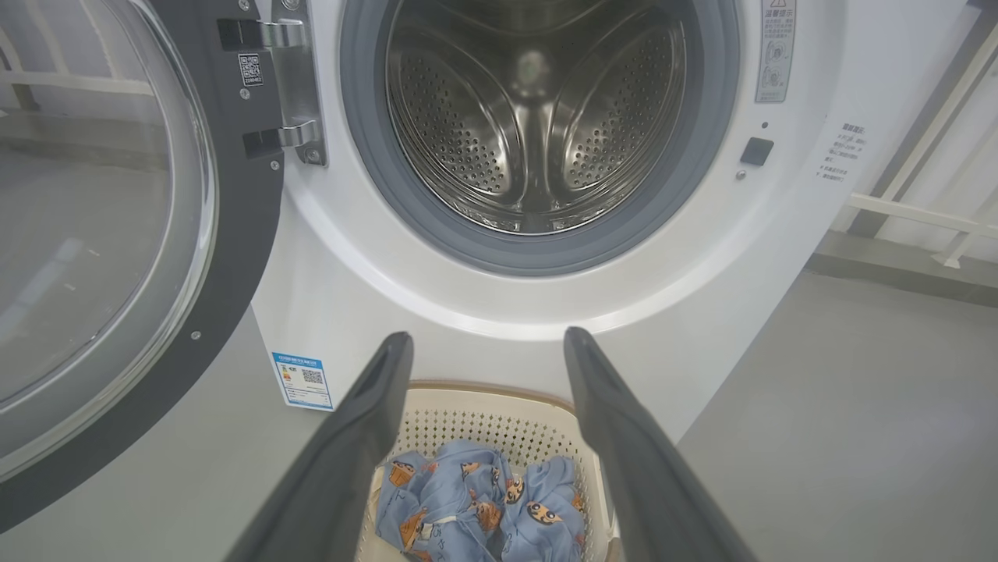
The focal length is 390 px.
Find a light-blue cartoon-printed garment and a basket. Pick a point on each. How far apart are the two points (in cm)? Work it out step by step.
Light-blue cartoon-printed garment: at (542, 524), depth: about 36.8 cm
Basket: at (525, 426), depth: about 49.6 cm
Offset across the image: about 4.4 cm
Depth offset = 49.6 - 36.8 = 12.8 cm
Total distance = sqrt(offset across the image^2 + depth offset^2) = sqrt(4.4^2 + 12.8^2) = 13.5 cm
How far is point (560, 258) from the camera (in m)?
0.392
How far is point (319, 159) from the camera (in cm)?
33.7
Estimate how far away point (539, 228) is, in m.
0.418
